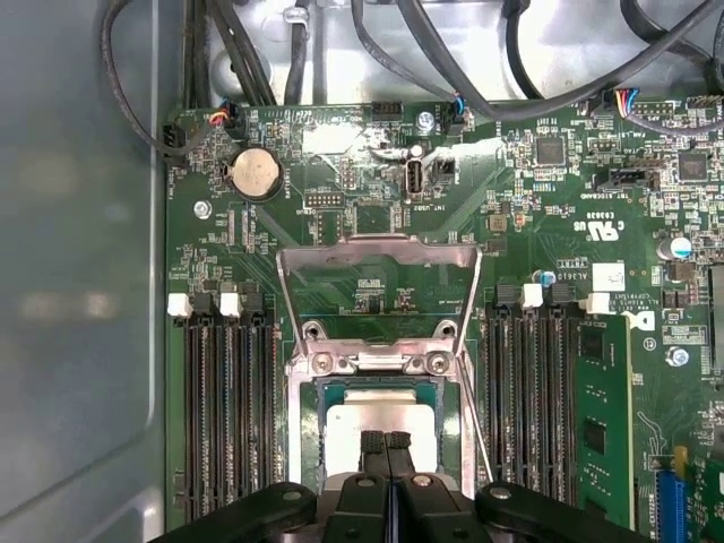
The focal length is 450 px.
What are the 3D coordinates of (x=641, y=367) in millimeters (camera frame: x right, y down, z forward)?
(115, 37, 181)

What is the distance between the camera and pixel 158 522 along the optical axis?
7.26 inches

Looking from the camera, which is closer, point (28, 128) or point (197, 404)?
point (28, 128)

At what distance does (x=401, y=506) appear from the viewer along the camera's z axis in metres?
0.111

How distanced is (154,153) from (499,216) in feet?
0.474

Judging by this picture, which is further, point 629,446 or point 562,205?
point 562,205

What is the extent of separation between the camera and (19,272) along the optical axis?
114 millimetres

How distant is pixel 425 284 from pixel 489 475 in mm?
81

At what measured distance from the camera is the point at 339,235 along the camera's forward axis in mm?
188

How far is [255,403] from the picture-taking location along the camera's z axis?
18.4cm

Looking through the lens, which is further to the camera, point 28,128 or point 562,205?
point 562,205

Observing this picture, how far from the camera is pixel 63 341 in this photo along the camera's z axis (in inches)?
5.18

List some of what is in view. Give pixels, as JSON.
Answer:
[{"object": "cpu cover", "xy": [379, 250]}]

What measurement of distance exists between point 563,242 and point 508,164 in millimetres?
39

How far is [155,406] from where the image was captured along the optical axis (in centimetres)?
18.2

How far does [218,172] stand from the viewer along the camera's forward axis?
7.44 inches

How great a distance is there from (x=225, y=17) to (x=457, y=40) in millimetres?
105

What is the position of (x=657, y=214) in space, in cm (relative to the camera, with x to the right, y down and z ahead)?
(12.3, -2.6, 18.3)
